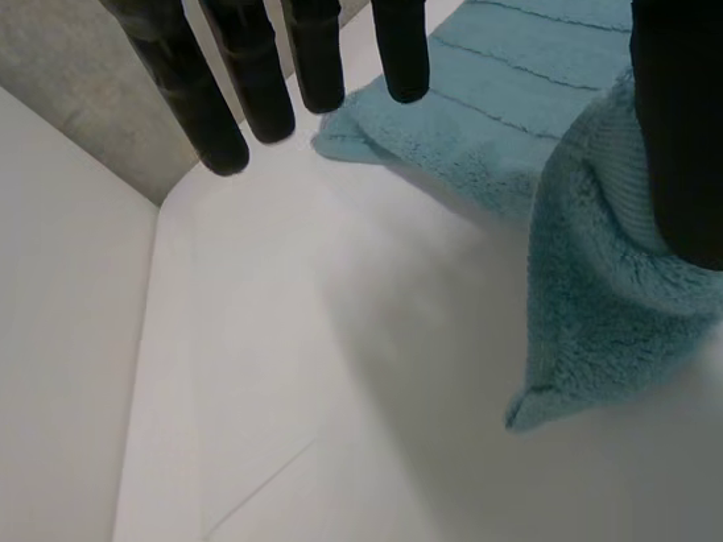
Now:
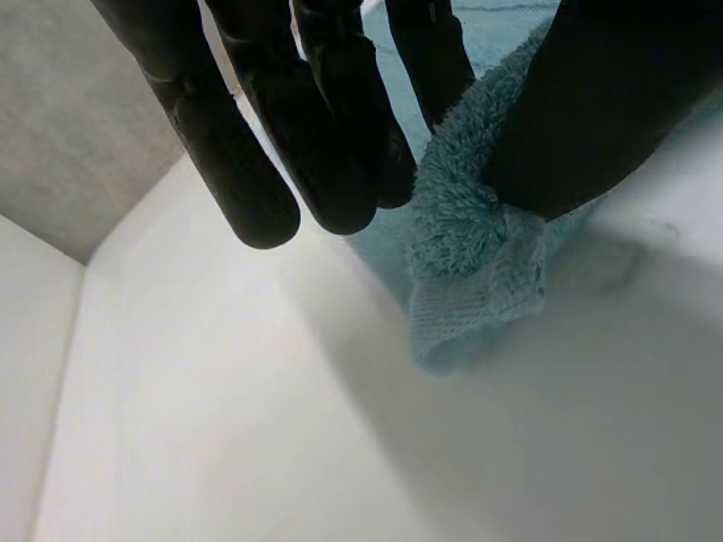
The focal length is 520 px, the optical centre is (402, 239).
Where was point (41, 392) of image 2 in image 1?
[125, 314]
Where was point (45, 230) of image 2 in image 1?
[127, 171]
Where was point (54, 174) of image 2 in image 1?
[138, 124]
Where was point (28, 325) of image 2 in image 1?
[114, 257]
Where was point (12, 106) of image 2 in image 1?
[108, 61]
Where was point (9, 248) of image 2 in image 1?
[100, 187]
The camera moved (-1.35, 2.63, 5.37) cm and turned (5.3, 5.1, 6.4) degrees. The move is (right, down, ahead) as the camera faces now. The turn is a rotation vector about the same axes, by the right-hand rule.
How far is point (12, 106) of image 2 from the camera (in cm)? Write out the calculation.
In image 1: (108, 61)
Lens distortion: small
With the camera's turn undone = (108, 61) rotated by (-5.3, -5.1, -6.4) degrees = (36, 142)
Shift in y = 142 - 106 = 36 px
Pixels from centre = 142 - 239 = -97 px
Depth = (focal length × move down - pixels from centre × move ahead) / shift = (520 × 2.63 - (-97) × 5.37) / 36 = (1367.6 - (-520.89)) / 36 = 1888.49 / 36 = 52.5 cm
